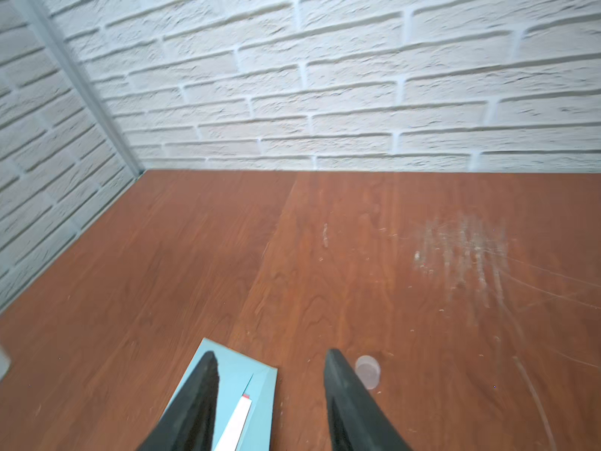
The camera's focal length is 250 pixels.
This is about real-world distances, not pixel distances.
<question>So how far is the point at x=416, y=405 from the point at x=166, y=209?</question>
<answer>59.2 centimetres</answer>
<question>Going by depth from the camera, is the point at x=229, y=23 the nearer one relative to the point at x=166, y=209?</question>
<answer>yes</answer>
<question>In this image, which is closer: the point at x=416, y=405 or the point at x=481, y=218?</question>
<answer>the point at x=416, y=405</answer>
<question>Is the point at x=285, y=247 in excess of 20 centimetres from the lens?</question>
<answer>yes</answer>
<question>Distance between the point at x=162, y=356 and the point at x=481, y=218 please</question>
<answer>52.7 centimetres</answer>
